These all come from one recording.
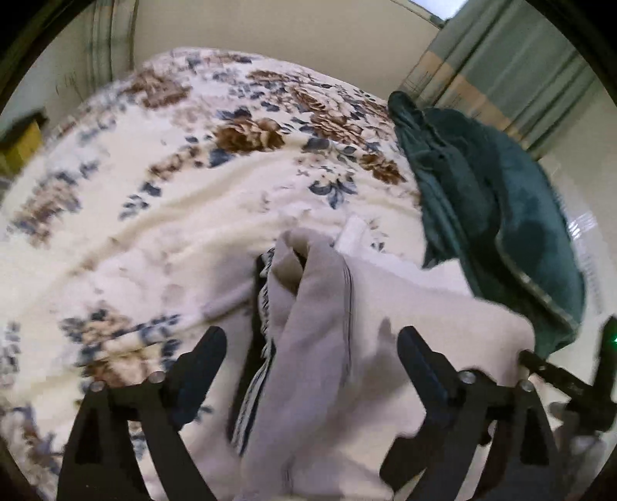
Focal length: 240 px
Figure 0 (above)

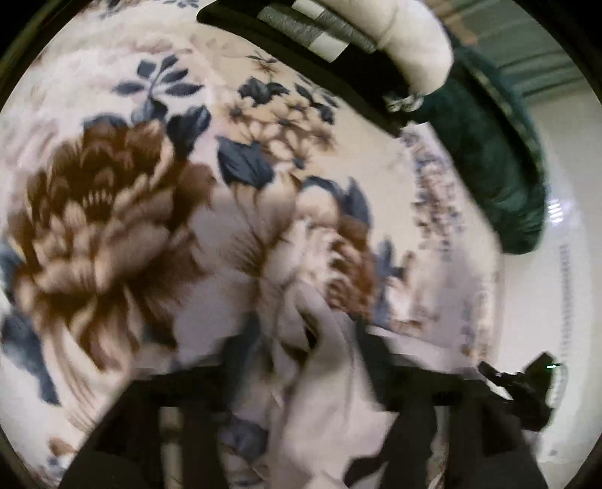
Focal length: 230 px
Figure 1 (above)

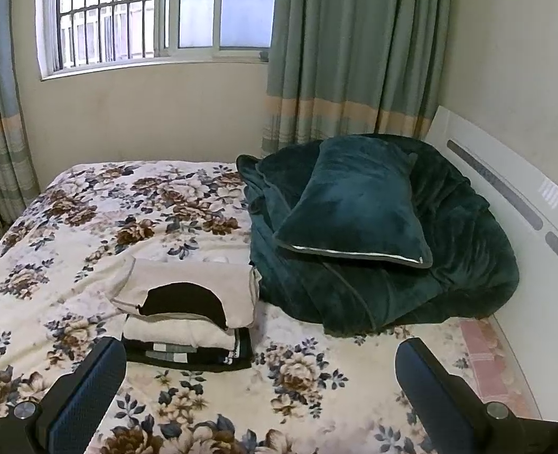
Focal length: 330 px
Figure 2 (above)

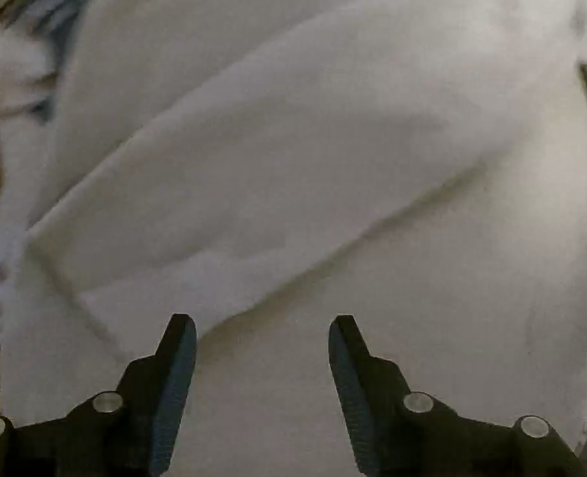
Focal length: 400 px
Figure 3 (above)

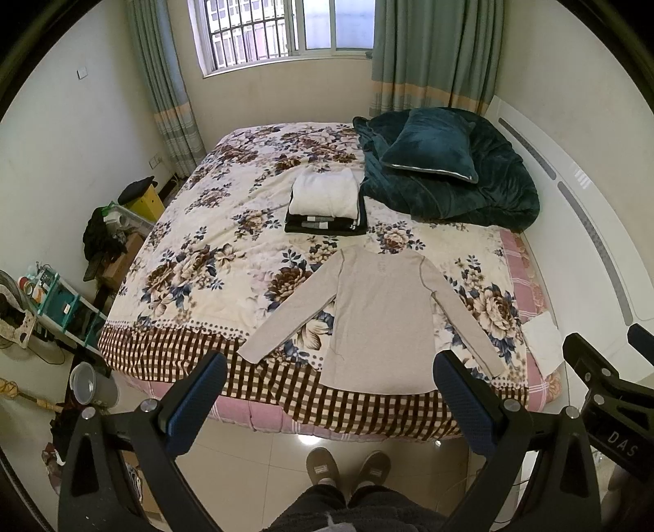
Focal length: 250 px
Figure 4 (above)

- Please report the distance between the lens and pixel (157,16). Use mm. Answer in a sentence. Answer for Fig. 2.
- Looking through the camera, pixel (157,16) is about 1774 millimetres away.
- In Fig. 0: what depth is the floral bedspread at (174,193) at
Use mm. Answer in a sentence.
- The estimated depth of the floral bedspread at (174,193) from the camera is 287 millimetres.
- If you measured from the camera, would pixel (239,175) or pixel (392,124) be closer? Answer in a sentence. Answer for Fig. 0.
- In the comparison between pixel (239,175) and pixel (392,124), the closer to the camera is pixel (239,175).
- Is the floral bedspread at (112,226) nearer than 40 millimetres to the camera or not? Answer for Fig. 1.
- no
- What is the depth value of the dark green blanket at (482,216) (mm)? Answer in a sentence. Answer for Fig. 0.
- Relative to the camera, the dark green blanket at (482,216) sits at a depth of 387 millimetres.
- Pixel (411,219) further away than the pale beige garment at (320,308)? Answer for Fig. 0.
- yes
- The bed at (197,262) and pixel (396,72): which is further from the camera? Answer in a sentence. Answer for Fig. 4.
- Measured from the camera, the farther of the bed at (197,262) and pixel (396,72) is pixel (396,72).
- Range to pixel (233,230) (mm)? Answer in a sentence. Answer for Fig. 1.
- In camera coordinates, pixel (233,230) has a depth of 143 millimetres.
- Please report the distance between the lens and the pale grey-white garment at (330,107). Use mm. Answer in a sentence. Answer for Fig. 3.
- The camera sees the pale grey-white garment at (330,107) at a depth of 170 millimetres.
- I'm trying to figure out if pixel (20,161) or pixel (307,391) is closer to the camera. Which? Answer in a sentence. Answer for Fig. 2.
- Of pixel (20,161) and pixel (307,391), nearest the camera position is pixel (307,391).
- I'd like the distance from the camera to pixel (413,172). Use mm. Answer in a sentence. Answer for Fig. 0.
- Seen from the camera, pixel (413,172) lies at a depth of 514 millimetres.
